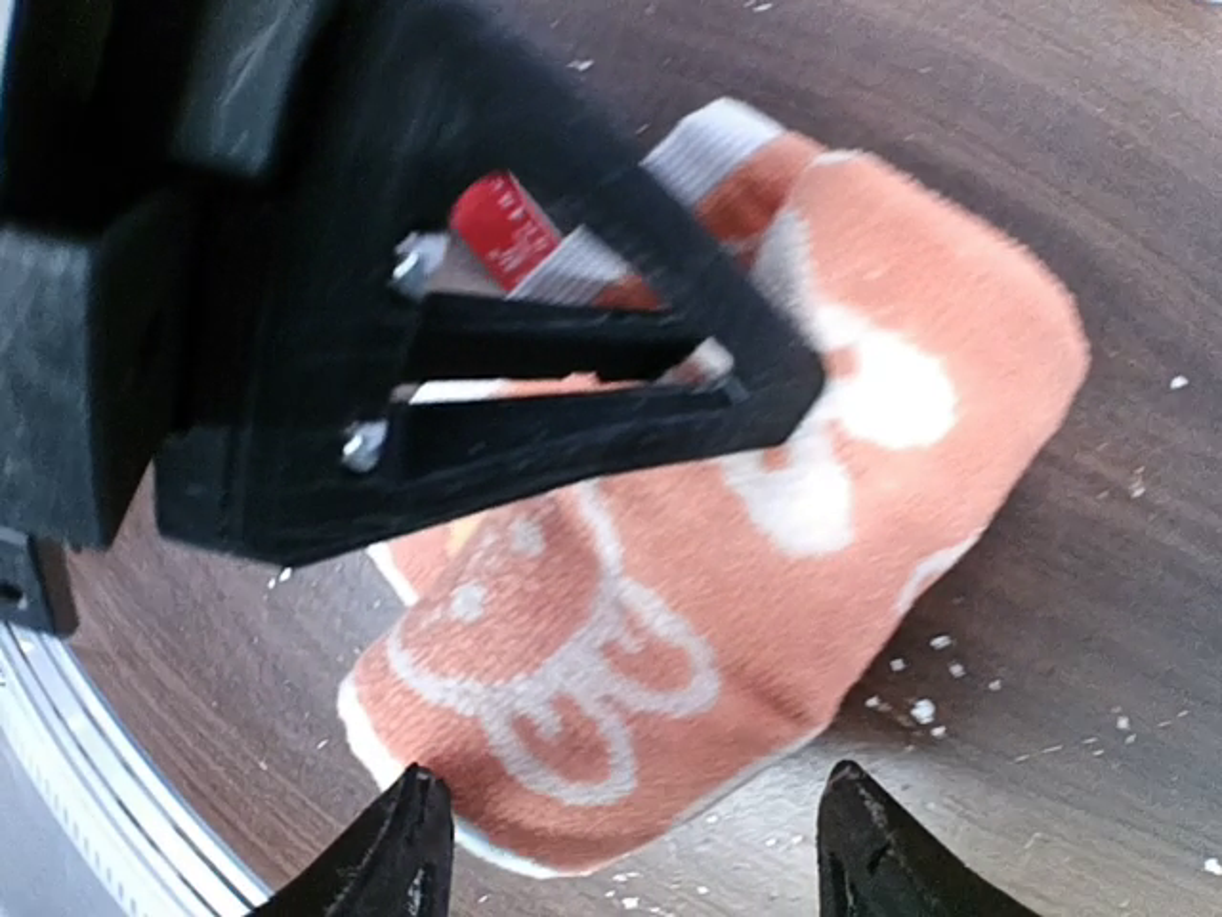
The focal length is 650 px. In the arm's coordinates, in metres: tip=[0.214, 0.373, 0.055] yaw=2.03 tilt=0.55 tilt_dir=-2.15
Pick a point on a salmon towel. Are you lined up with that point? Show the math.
Salmon towel: pixel (608, 648)
Going straight down, the gripper lands at: (634, 797)
Gap right in the image ≈ -0.003 m
Gap up in the image ≈ 0.026 m
Image right, in the arm's axes = (cos(yaw), sin(yaw)) = (cos(2.03), sin(2.03)) = (-0.443, 0.896)
Image up, in the arm's axes = (-sin(yaw), cos(yaw)) = (-0.896, -0.443)
Move = gap right × image right + gap up × image up = -0.003 × (-0.443, 0.896) + 0.026 × (-0.896, -0.443) = (-0.022, -0.014) m
New position = tip + move = (0.214, 0.373) + (-0.022, -0.014) = (0.192, 0.359) m
Distance to move = √((-0.022)² + (-0.014)²) = 0.026 m
Lined up (within 0.02 m)? 0.026 ≥ 0.02, so no
